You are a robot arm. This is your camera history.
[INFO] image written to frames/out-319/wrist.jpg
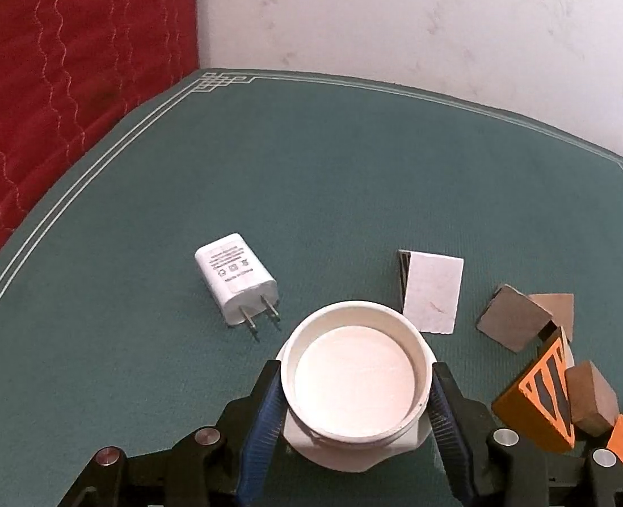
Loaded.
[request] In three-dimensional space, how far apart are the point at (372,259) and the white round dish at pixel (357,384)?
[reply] 4.4 inches.
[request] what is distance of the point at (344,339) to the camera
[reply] 4.7 inches.
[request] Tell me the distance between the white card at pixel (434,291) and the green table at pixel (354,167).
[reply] 5.7 inches.
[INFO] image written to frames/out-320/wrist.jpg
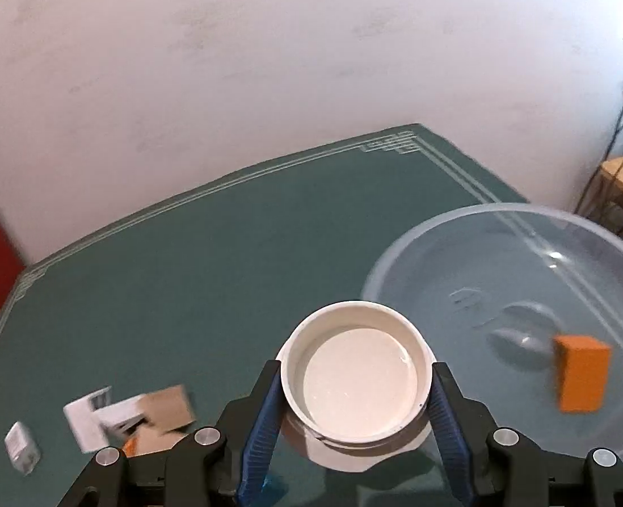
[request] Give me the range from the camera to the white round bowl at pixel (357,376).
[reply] 4.4 inches.
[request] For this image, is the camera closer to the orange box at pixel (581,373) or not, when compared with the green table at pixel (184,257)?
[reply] Yes.
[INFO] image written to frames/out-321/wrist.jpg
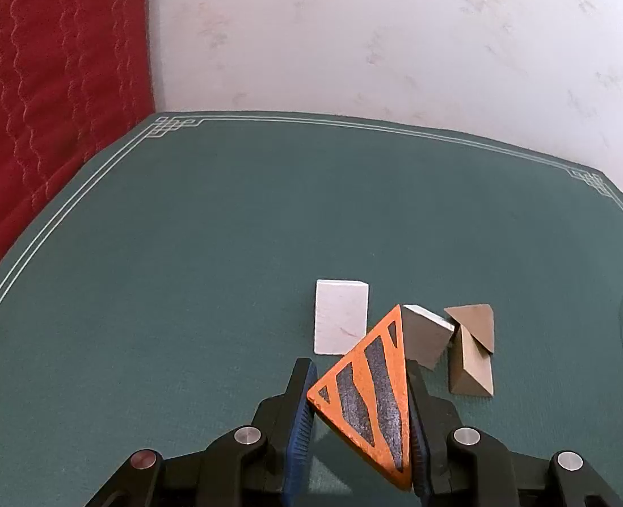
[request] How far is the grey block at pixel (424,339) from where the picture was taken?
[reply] 6.9 inches.
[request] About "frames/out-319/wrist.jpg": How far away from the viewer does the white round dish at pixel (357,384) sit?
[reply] 4.3 inches.
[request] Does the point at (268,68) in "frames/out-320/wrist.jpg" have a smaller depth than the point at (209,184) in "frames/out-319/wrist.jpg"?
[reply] No.
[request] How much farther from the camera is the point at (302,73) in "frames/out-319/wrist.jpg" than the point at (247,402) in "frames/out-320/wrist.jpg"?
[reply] 14.1 inches.
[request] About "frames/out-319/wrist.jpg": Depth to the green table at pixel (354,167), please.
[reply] 11.1 inches.
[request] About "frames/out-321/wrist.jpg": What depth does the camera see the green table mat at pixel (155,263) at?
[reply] 9.8 inches.
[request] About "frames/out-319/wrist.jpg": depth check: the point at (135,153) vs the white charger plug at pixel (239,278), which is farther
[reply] The point at (135,153).
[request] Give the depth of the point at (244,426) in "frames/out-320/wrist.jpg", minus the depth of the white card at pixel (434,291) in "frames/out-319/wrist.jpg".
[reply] -3.6 inches.
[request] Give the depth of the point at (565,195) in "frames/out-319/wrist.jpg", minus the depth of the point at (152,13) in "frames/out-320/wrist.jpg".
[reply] -3.8 inches.
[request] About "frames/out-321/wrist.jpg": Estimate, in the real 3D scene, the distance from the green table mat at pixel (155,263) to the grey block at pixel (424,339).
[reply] 7.8 inches.
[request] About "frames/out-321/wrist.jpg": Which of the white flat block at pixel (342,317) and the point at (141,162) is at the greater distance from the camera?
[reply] The point at (141,162).
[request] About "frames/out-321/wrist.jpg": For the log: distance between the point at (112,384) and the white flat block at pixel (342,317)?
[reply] 5.7 inches.
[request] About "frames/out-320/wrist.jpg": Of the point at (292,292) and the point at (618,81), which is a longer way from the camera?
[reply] The point at (618,81).
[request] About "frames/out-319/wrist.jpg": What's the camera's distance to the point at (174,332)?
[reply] 6.7 inches.
